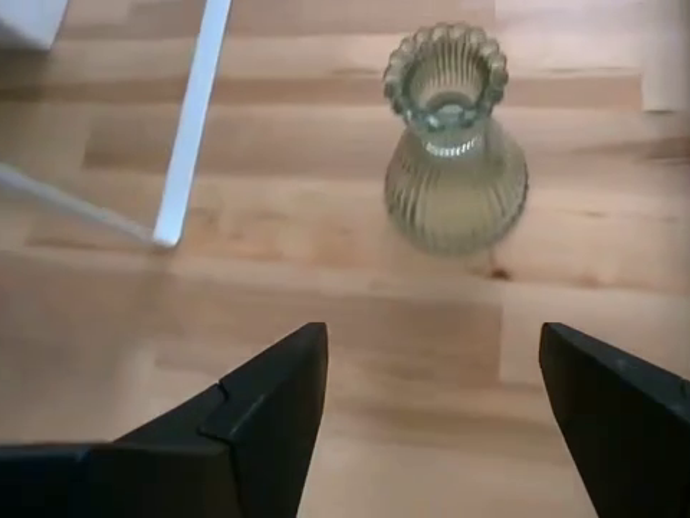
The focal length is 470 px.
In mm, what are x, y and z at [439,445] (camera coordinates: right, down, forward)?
(42, 83, 205)

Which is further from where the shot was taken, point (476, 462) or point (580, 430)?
point (476, 462)

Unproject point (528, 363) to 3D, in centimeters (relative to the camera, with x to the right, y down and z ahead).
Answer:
(8.3, 4.7, 20.3)

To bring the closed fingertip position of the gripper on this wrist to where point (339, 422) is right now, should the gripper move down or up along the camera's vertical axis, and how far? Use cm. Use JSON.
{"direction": "down", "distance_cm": 5.7}

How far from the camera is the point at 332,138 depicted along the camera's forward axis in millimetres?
259

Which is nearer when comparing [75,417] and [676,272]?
[676,272]

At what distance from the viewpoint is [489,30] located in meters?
0.25

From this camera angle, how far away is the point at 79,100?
1.026ft

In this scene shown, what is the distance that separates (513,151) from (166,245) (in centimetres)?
19.0

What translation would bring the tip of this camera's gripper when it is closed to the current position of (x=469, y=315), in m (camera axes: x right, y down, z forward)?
(0.036, 0.008, 0.108)

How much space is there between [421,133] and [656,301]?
132mm

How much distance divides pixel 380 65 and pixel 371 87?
1.4 centimetres

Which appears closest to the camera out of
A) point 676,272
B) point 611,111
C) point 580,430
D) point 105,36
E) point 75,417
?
point 580,430

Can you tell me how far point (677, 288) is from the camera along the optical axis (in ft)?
0.64

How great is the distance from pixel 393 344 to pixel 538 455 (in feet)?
0.26

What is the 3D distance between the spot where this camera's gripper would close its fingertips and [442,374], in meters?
0.11

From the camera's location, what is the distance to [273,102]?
0.903ft

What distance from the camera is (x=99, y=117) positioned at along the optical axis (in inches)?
12.00

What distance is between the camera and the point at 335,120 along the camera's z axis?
0.26m

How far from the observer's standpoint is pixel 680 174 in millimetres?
205

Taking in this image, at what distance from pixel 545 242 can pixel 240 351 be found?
160 mm

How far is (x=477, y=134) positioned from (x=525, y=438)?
0.13 m

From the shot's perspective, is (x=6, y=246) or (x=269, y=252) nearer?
(x=269, y=252)

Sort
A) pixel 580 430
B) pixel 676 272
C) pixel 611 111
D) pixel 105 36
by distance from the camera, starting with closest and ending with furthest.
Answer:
pixel 580 430 < pixel 676 272 < pixel 611 111 < pixel 105 36

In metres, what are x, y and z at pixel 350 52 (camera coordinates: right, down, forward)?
(0.004, -0.120, 0.271)

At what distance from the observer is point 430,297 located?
0.22 m

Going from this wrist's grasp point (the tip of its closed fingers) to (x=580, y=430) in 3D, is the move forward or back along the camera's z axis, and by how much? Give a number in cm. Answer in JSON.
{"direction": "back", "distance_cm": 2.4}
